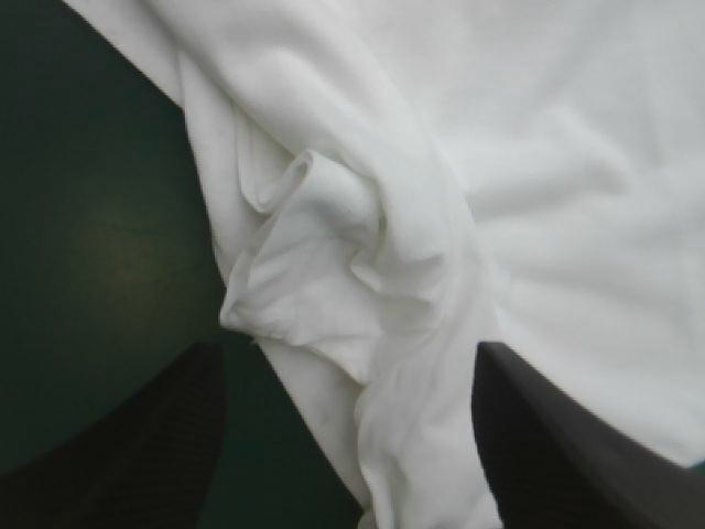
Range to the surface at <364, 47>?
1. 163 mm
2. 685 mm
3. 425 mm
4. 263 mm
1
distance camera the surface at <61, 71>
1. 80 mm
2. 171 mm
2
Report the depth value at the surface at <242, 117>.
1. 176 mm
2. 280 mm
1
